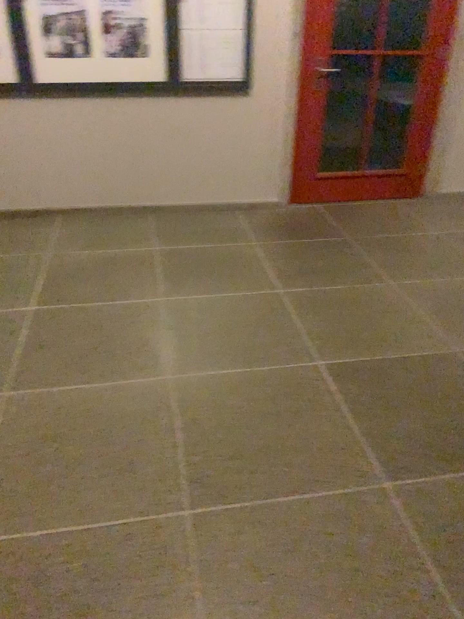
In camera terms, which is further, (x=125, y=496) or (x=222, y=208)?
(x=222, y=208)

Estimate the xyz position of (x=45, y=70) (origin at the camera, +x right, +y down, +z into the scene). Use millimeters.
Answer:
(-1213, -1524, 3367)

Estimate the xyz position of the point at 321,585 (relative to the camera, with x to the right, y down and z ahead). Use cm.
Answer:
(25, 78, 143)

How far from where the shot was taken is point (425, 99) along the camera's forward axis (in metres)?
3.99

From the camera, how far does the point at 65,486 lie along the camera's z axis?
5.56 feet

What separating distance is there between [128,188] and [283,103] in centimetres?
130

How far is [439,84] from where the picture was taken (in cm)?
397

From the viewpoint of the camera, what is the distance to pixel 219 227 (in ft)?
12.2

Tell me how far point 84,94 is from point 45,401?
7.62ft

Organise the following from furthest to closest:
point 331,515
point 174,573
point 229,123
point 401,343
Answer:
point 229,123
point 401,343
point 331,515
point 174,573

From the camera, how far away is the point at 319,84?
378cm

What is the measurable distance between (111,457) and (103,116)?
2.60m

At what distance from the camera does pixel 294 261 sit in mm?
3264

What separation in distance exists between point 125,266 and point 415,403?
186 centimetres

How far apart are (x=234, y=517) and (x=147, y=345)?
1.02 metres

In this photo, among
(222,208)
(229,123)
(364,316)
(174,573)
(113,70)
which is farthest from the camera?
(222,208)

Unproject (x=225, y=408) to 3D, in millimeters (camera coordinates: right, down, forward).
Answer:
(-25, 423, 2053)

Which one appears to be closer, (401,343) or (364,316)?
(401,343)

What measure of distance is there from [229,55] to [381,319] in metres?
2.13

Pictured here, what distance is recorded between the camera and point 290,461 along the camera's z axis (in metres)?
1.81

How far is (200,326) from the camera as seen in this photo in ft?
8.45

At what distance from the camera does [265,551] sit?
4.95 ft

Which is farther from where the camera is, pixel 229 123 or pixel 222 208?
pixel 222 208
